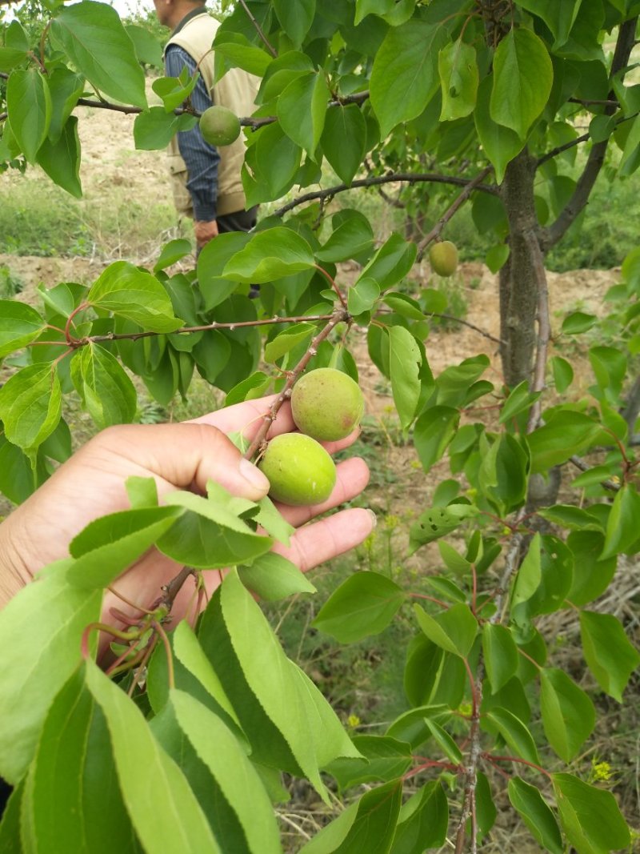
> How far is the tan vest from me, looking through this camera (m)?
approximately 2.47 m
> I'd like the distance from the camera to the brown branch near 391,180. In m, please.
approximately 1.42 m
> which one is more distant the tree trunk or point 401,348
the tree trunk
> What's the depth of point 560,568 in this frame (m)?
approximately 1.12 m
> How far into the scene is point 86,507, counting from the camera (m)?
approximately 1.05 m
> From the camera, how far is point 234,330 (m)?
approximately 1.36 m
